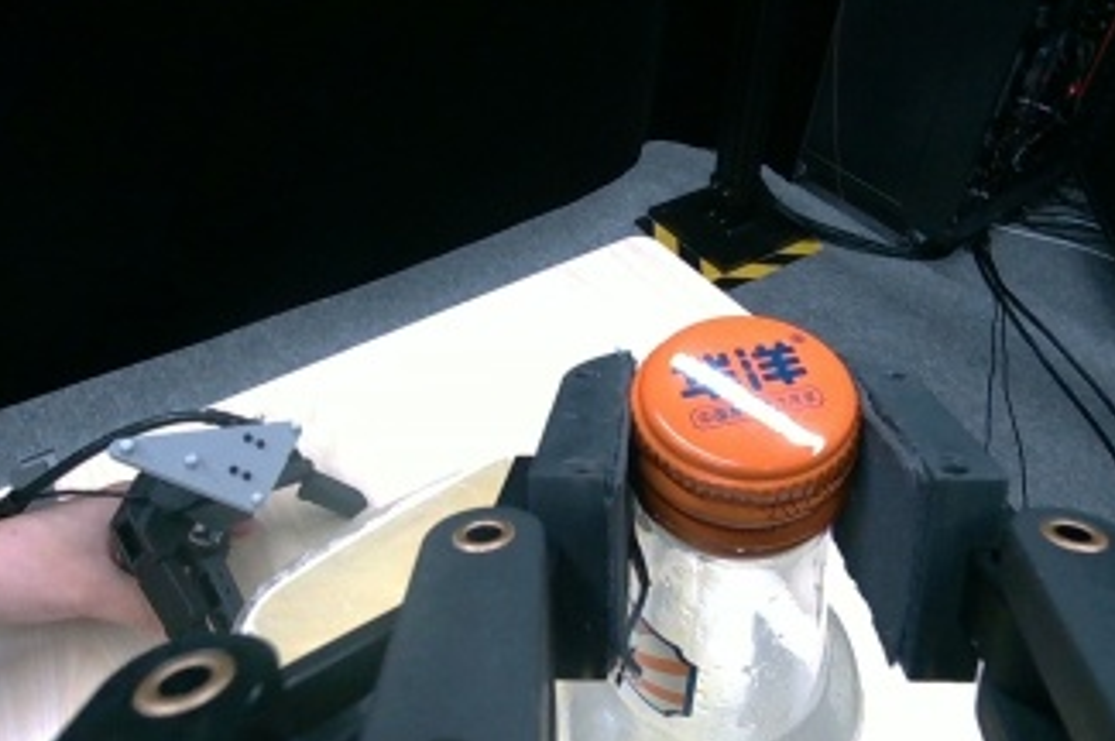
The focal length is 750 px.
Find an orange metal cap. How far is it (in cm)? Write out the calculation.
Position in the image: (746, 403)
Endpoints: (737, 316), (758, 552)
Apparent span = sqrt((758 - 737)^2 + (552 - 316)^2) = 237 px
Real span: about 3.0 cm
Depth = focal length * real span / apparent span = 750 * 3.0 / 237 = 9.5 cm
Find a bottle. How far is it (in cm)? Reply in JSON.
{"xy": [732, 694], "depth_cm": 10.0}
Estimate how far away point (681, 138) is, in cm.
189.3
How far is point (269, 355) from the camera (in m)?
1.395
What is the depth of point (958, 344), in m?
1.625
